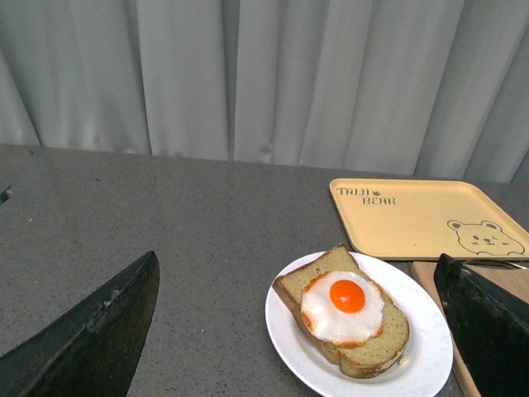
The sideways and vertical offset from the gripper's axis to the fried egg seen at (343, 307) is 7.1 centimetres to the right and 19.4 centimetres down.
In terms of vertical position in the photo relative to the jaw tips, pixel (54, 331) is further down.
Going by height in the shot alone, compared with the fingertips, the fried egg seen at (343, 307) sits lower.
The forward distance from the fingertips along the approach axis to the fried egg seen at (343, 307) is 16.0 centimetres.
